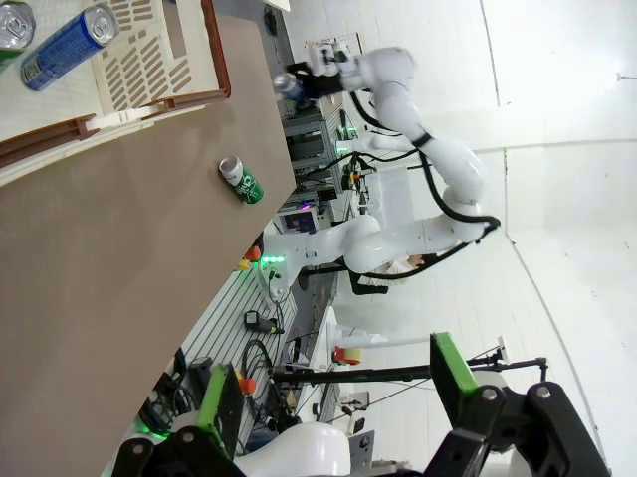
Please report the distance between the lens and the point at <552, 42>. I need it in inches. 94.8 inches
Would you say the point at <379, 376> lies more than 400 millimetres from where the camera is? yes
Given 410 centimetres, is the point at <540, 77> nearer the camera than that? yes
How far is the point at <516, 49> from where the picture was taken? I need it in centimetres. 260.3 centimetres
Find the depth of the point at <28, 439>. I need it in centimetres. 22.4 centimetres
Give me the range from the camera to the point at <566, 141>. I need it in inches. 112.5 inches
